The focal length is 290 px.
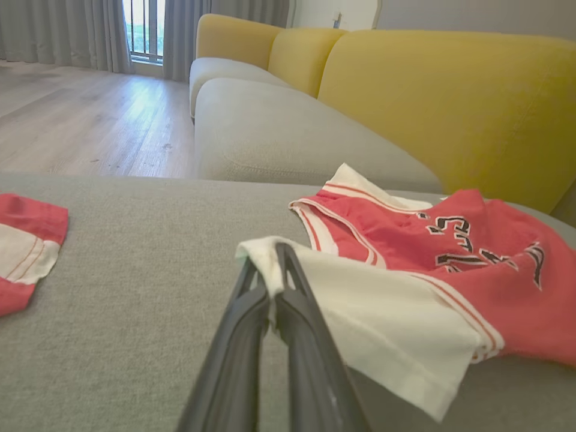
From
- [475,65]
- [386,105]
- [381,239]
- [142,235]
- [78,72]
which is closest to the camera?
[142,235]

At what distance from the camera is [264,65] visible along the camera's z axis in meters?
2.525

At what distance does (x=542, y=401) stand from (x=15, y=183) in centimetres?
48.6

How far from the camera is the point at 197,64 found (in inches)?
79.62

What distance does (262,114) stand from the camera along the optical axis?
81.7 cm

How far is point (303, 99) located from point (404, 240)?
1065mm

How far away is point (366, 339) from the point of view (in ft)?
0.374

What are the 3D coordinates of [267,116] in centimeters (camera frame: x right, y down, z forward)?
(-5.7, -27.4, 81.5)

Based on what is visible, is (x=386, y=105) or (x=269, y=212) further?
(x=386, y=105)

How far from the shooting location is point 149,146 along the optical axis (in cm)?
141.9

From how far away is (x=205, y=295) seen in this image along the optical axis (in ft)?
0.637

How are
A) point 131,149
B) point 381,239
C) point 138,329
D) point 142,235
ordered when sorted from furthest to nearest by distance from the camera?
point 131,149 > point 381,239 > point 142,235 > point 138,329

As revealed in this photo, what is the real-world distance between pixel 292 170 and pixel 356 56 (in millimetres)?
932

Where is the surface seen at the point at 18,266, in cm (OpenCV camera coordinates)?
(-17.2, 3.2, 17.2)

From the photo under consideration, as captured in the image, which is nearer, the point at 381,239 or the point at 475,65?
the point at 381,239

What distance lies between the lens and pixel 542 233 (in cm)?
35.2

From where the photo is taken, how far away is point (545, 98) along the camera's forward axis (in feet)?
2.016

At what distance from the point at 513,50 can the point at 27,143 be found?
1714 mm

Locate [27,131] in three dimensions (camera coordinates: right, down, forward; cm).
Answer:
(-123.3, -40.3, 130.1)

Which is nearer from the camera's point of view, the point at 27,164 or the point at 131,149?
the point at 27,164

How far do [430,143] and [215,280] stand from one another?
0.802 meters

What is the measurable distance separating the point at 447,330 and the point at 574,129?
0.806 meters

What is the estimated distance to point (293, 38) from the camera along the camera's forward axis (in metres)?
1.977
